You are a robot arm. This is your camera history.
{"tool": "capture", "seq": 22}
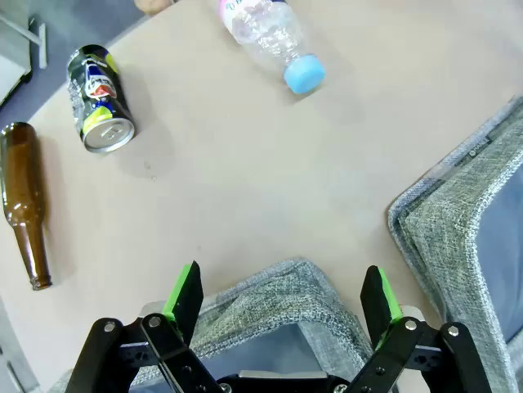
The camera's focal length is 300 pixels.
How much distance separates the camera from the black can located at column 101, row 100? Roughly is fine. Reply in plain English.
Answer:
9 inches or so.
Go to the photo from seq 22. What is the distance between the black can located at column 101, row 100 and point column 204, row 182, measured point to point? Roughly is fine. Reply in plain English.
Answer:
The distance is about 5 inches.
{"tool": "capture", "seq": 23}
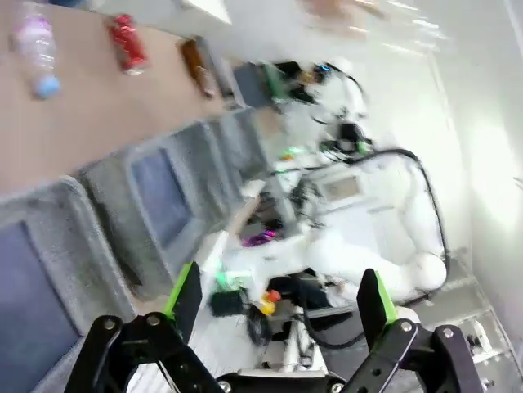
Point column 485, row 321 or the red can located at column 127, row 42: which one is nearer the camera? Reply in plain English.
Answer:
The red can located at column 127, row 42 sits closer.
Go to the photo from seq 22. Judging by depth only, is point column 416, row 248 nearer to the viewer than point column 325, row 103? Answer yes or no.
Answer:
Yes
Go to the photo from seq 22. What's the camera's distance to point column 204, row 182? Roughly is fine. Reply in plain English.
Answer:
Around 10 inches.
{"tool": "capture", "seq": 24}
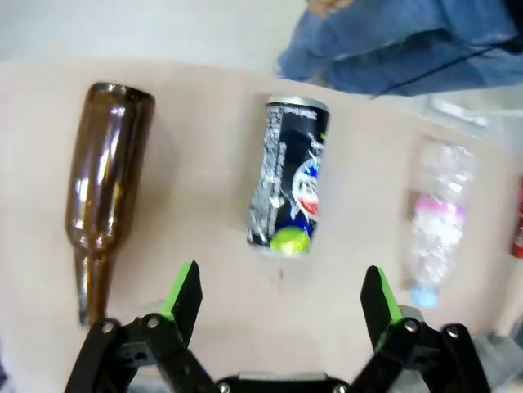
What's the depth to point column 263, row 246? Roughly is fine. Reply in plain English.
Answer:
Point column 263, row 246 sits about 9 inches away.
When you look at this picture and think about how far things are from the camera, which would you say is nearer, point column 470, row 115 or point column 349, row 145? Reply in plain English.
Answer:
Point column 349, row 145 is the nearer one.
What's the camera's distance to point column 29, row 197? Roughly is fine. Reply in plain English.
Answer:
The camera is 8 inches from point column 29, row 197.
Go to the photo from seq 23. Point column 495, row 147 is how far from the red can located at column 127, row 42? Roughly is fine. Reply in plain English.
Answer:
The distance is about 111 inches.
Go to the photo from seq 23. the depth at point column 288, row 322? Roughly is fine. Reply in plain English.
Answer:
Roughly 47 inches from the viewpoint.
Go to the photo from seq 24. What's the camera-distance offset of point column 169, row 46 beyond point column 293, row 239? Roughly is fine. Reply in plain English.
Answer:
Roughly 28 inches.
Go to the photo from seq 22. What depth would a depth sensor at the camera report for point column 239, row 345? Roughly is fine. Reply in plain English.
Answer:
It's roughly 9 inches from the lens.
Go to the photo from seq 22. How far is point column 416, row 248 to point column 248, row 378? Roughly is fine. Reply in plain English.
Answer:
Around 7 inches, point to point.
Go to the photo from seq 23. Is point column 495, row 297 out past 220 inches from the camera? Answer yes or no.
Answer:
No
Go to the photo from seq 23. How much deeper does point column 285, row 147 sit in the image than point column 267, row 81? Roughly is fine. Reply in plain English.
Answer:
Roughly 29 inches.
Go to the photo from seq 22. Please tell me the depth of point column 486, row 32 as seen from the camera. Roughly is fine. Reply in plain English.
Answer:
I'd say 9 inches.
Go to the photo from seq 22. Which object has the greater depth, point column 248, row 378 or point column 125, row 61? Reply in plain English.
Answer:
That would be point column 125, row 61.
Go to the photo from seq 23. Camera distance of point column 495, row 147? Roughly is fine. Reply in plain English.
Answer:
Its depth is about 80 inches.
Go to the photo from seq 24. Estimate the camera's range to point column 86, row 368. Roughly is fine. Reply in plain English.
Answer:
Approximately 3 inches.
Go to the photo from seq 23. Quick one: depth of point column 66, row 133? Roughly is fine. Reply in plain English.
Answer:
I'd say 14 inches.
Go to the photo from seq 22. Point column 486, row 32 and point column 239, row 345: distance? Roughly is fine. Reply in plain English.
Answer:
Roughly 16 inches in a straight line.
